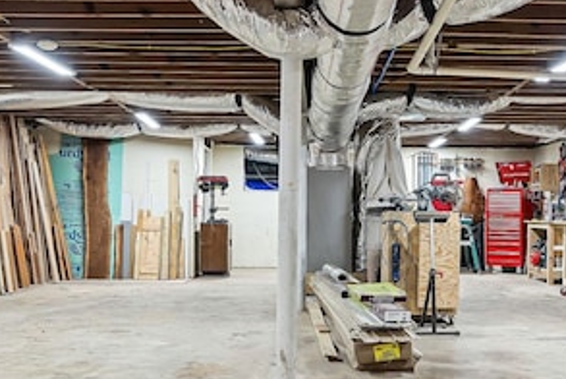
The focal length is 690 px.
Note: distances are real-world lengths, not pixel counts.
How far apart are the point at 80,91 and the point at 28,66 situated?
1.02 metres

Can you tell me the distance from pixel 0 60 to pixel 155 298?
311 cm

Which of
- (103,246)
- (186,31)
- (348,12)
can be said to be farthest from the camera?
(103,246)

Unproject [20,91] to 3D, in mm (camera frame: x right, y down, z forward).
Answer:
(-3019, -1109, 8315)

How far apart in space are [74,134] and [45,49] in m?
4.49

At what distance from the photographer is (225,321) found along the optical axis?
252 inches

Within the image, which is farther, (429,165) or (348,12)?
(429,165)

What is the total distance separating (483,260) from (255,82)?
6409 millimetres

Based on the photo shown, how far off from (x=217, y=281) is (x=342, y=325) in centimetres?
585

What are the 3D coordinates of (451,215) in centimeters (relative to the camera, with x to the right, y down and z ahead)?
(143, 22, 577)

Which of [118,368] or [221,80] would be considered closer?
[118,368]

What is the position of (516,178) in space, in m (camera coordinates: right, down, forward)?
(4.39, -0.19, 12.72)

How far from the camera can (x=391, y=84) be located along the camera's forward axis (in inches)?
295

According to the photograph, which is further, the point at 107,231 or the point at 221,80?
the point at 107,231

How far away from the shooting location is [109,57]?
6.57m

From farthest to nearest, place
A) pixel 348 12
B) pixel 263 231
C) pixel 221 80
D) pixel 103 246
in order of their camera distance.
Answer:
pixel 263 231, pixel 103 246, pixel 221 80, pixel 348 12

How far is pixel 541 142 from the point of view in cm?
1208

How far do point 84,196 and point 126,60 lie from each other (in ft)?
16.0

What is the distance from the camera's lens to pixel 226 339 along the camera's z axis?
18.0 feet

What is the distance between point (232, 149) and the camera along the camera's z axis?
13229 millimetres

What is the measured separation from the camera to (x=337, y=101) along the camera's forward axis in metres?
5.51

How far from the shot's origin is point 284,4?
4.05 m

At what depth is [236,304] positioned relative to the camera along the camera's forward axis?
302 inches
